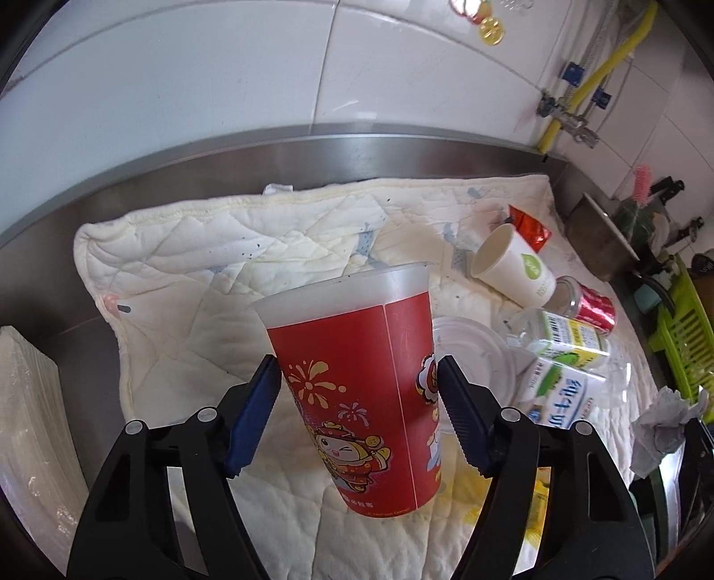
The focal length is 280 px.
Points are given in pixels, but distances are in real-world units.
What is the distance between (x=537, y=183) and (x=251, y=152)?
51.4 cm

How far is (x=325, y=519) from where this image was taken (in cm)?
13.1

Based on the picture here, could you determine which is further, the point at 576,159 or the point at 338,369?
the point at 576,159

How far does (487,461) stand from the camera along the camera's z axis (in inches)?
2.38

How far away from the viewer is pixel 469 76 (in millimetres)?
213

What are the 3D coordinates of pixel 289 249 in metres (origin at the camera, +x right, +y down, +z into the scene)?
(-0.060, -0.034, 0.232)

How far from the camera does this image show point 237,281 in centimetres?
21.1

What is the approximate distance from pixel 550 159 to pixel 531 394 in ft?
1.639

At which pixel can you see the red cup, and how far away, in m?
(357,379), 0.089 m

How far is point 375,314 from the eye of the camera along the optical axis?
89 mm

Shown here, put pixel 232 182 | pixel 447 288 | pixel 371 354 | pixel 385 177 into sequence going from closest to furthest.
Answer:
pixel 371 354, pixel 232 182, pixel 385 177, pixel 447 288

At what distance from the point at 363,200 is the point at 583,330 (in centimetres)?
25.6

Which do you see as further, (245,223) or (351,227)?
(351,227)

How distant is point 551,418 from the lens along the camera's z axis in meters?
0.158

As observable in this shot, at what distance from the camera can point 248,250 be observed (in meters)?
0.199

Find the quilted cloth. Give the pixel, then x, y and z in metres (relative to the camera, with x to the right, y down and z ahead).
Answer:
(201, 250), at (-0.112, -0.027, 0.172)

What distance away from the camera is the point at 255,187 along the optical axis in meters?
0.184

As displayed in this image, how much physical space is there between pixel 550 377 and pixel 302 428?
18.0cm

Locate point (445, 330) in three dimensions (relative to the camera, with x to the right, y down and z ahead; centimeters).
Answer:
(7.2, 3.6, 22.3)
